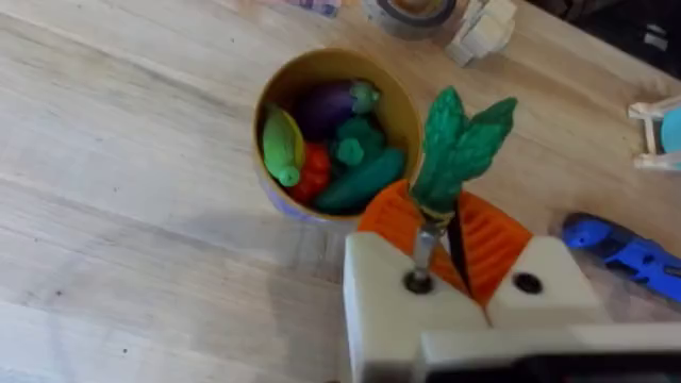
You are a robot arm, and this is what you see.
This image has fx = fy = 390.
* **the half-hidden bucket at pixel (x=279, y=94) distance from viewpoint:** 35.4cm
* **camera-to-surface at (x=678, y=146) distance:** 50.6cm
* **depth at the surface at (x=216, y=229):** 37.1cm
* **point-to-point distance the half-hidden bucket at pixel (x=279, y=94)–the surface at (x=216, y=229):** 14.1cm
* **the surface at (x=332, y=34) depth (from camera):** 45.9cm
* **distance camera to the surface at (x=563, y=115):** 52.2cm
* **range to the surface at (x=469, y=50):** 46.7cm
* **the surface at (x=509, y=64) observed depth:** 51.9cm
